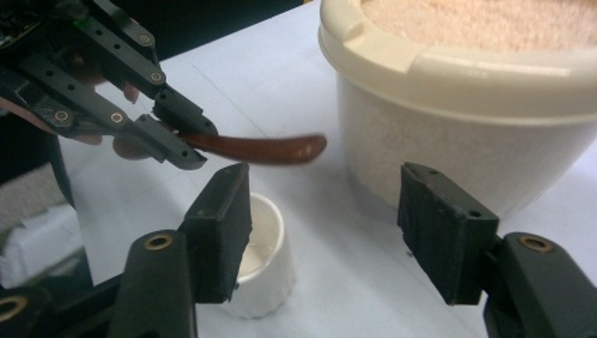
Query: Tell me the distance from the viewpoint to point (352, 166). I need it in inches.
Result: 10
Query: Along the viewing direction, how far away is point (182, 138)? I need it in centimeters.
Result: 18
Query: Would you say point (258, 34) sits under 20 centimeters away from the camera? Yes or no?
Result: no
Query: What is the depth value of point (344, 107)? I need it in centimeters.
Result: 23
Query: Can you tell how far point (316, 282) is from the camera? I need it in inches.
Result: 9
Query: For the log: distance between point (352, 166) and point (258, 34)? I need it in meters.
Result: 0.35
